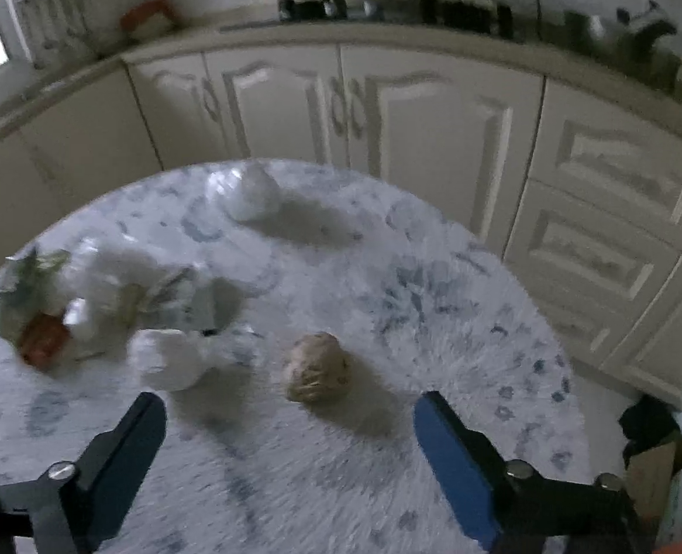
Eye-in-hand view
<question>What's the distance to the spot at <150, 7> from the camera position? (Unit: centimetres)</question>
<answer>Approx. 115.6 centimetres.</answer>
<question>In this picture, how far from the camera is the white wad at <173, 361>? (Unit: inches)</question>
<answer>Approx. 6.9 inches.</answer>
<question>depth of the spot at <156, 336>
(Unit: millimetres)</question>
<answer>Approx. 177 millimetres.</answer>
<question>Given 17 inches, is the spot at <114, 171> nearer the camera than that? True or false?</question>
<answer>False.</answer>
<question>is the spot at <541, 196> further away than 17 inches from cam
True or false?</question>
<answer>True.</answer>
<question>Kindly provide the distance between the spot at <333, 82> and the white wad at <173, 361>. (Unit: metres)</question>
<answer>Approx. 0.713 metres.</answer>
